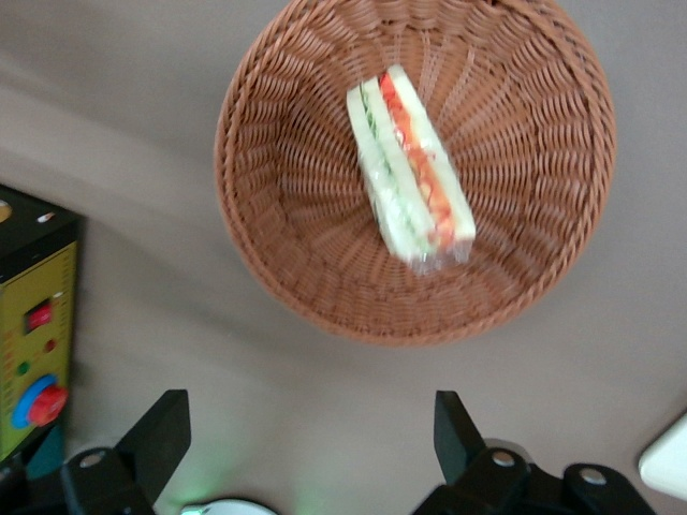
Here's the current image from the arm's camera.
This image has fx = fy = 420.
**Which edge of the sandwich, left or right as the camera sees it, should a person grab to hold it at the end nearest the gripper?**
Left

**Would shifting the gripper to the right, as the camera sees it, shrink its sideways misalignment with the sandwich?**
Yes

